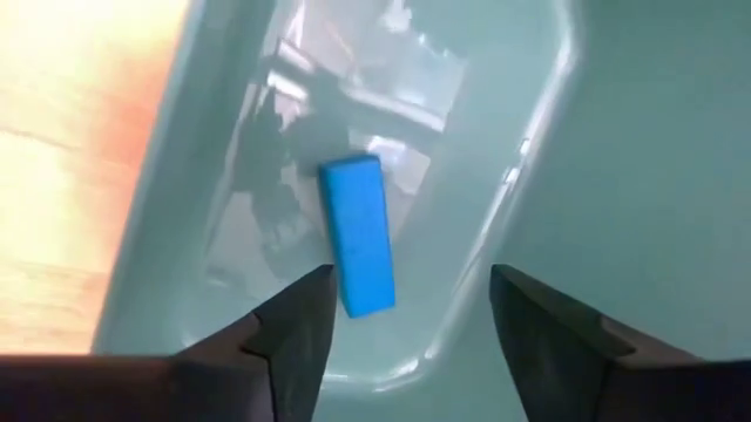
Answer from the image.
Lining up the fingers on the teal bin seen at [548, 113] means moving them 8.1 cm right and 3.4 cm up.
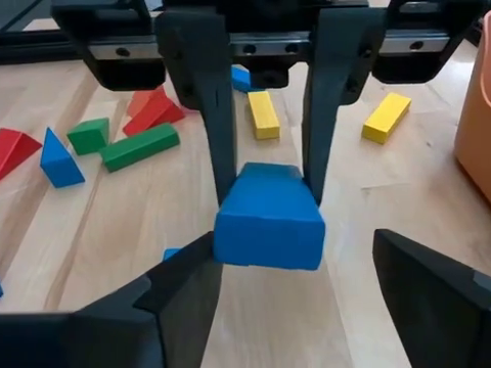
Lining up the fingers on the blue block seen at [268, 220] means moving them 1.0 cm left and 1.7 cm up.
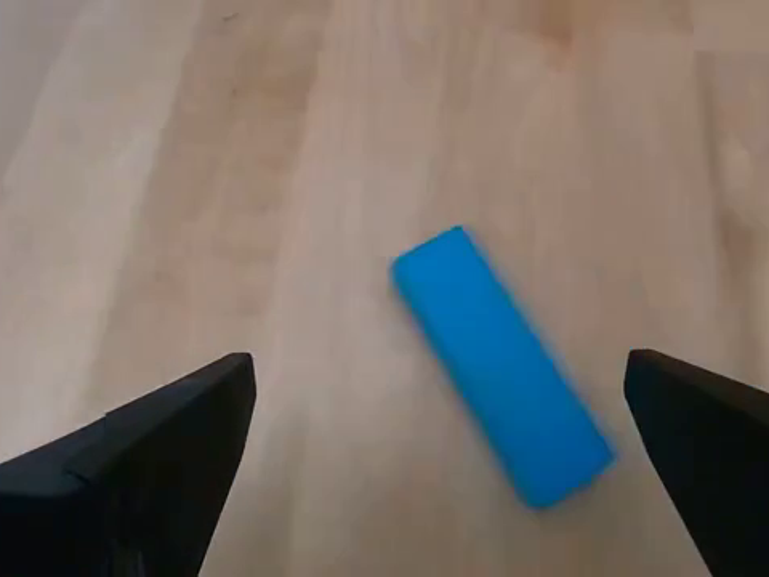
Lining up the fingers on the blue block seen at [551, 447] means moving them 3.1 cm right and 2.7 cm down.
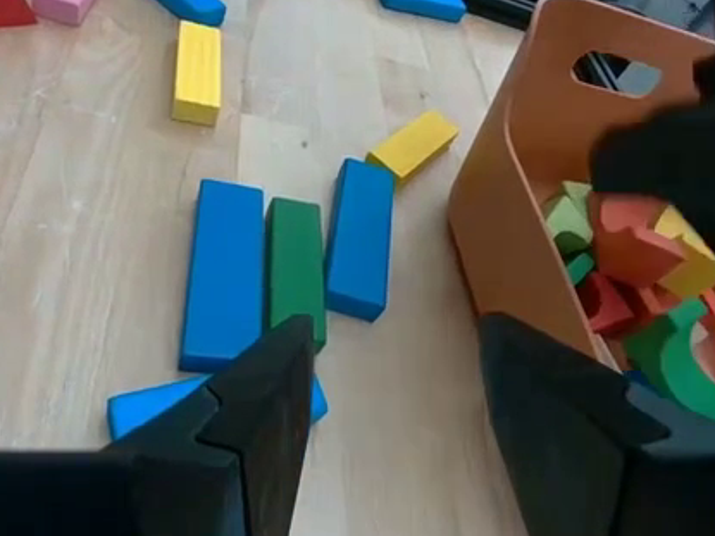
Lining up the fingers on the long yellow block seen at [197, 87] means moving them 8.8 cm left and 2.8 cm up.
